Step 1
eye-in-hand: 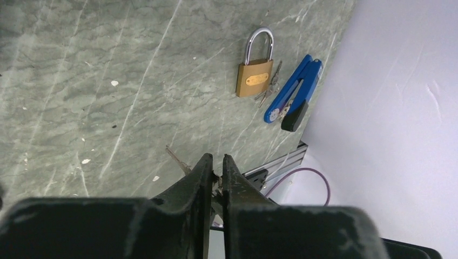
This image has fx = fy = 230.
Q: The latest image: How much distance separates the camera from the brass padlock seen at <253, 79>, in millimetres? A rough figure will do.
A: Looks like 355 millimeters.
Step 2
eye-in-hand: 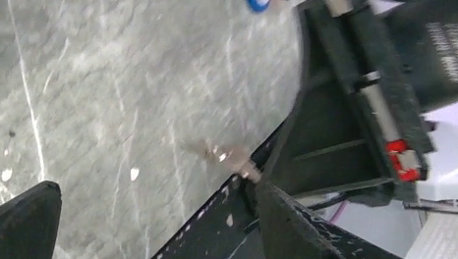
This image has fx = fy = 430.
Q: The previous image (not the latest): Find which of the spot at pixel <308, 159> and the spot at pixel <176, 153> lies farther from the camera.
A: The spot at pixel <308, 159> is the more distant one.
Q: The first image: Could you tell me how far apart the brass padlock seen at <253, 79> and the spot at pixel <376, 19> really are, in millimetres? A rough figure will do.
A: Roughly 367 millimeters.
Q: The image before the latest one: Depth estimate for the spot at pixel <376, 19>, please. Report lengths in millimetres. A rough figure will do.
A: That's 508 millimeters.
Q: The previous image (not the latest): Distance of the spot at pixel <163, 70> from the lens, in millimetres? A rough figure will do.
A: Approximately 267 millimeters.
